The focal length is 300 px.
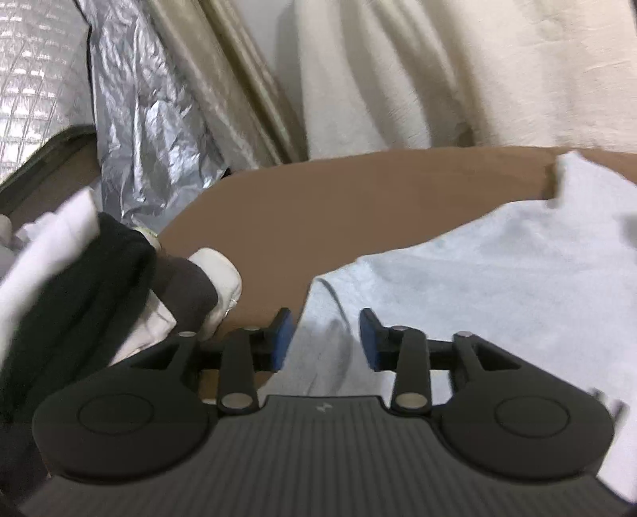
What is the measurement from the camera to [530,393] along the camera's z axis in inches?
2.14

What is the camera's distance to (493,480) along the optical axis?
36 millimetres

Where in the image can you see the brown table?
(298, 222)

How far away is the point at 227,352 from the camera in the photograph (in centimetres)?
8.8

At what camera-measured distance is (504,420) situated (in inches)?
1.92

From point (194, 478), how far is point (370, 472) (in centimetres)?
3.1

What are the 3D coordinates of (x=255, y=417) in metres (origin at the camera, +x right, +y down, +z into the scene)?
(-0.014, 0.034, 0.056)

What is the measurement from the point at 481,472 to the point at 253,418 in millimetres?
48

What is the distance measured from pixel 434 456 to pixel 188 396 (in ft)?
0.181

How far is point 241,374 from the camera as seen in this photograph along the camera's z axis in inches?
2.94

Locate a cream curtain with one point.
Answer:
[438,72]

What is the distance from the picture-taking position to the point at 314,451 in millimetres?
47

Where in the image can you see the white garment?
[477,278]

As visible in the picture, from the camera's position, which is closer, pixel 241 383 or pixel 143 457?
pixel 143 457

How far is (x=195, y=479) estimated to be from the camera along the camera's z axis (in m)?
0.038

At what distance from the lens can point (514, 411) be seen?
0.050 metres

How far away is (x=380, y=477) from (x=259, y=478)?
21 millimetres

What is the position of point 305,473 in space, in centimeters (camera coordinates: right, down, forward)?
(-0.3, 3.7, 4.2)

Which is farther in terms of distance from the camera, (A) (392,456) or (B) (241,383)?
(B) (241,383)
